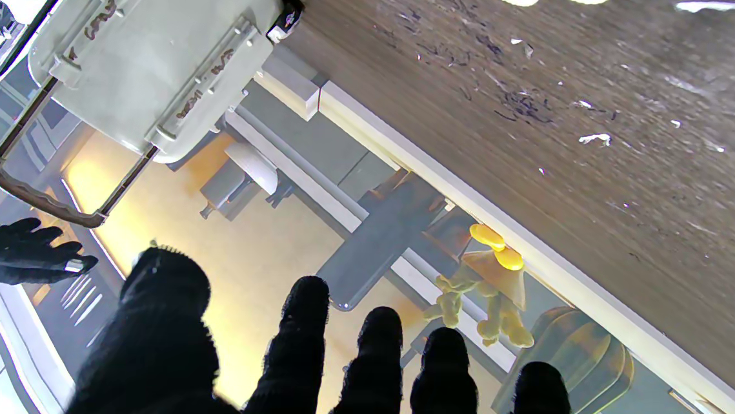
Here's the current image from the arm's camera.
pixel (333, 275) z distance from camera: 58.7 centimetres.
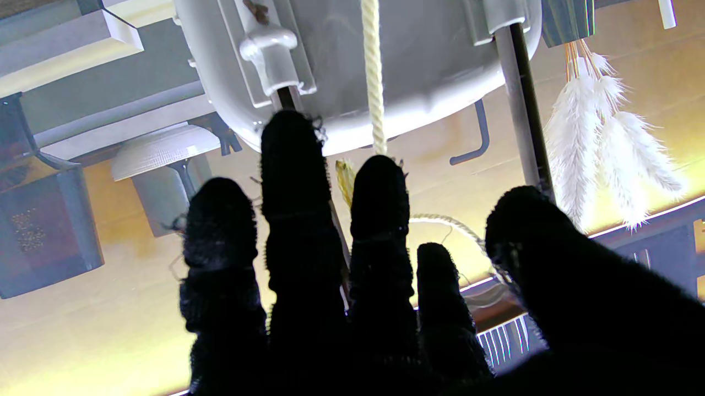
pixel (114, 187) z distance from camera: 41.8 centimetres.
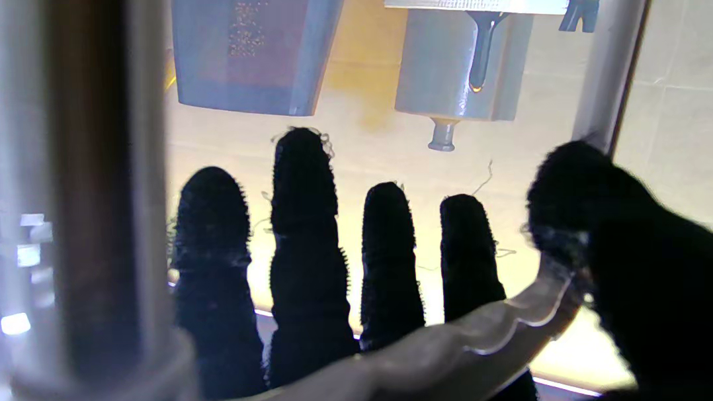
pixel (252, 172) z distance from camera: 40.2 centimetres.
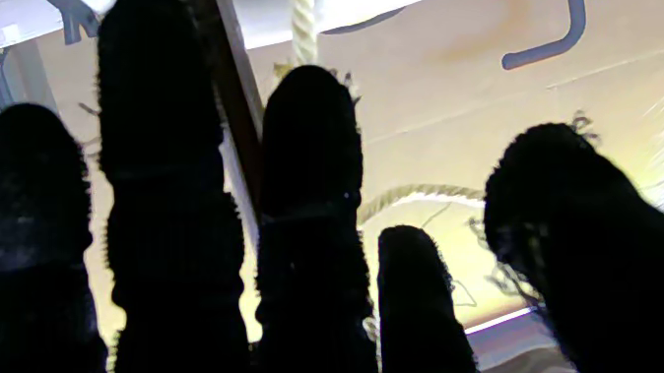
pixel (38, 260) z distance from camera: 8.3 centimetres.
